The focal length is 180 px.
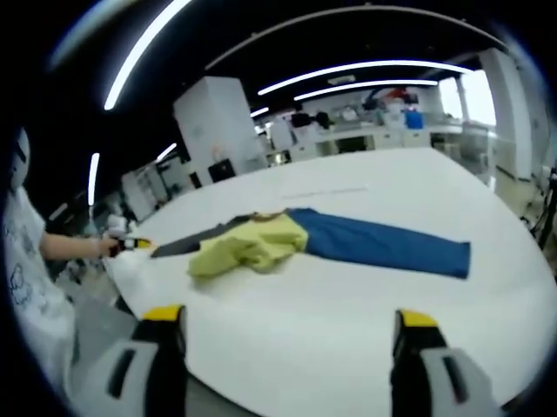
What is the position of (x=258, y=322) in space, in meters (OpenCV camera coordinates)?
(-0.039, 0.143, 0.235)

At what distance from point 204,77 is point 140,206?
4.532 metres

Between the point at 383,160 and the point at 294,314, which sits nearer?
the point at 294,314

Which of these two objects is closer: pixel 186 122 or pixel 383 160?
pixel 383 160

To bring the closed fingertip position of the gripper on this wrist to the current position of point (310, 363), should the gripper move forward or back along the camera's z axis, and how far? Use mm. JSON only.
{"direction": "forward", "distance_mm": 34}

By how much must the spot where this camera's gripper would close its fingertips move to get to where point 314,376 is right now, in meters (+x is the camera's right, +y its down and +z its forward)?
(0.020, 0.111, 0.018)

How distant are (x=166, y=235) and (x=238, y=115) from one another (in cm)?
308.2

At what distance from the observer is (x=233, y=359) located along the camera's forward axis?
186 millimetres

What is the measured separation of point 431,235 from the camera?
0.260 m

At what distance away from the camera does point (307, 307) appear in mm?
238

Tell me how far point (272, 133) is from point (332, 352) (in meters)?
2.790

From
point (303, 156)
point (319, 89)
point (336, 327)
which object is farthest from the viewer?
point (319, 89)

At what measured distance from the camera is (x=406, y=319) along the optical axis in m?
0.077

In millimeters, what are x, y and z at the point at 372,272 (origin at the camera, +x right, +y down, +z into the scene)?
(133, 74, 252)

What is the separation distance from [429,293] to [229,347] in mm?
286

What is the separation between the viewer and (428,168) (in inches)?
20.69

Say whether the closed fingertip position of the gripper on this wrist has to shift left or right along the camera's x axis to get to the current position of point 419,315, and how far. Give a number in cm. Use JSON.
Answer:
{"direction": "right", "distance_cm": 6.6}

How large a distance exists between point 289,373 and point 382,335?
0.115m

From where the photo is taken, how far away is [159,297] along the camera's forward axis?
339 millimetres

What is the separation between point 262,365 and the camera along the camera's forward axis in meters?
0.173

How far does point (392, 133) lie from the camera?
1.834 meters

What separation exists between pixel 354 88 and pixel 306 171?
5.944 meters

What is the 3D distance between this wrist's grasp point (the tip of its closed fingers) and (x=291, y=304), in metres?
0.137

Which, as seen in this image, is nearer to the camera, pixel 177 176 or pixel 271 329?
pixel 271 329

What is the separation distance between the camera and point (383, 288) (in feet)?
0.720

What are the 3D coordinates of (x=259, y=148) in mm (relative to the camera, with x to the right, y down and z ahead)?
(-426, -1229, 2757)

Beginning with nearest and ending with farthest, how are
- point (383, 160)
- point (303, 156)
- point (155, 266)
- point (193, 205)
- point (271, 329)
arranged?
1. point (271, 329)
2. point (155, 266)
3. point (383, 160)
4. point (193, 205)
5. point (303, 156)
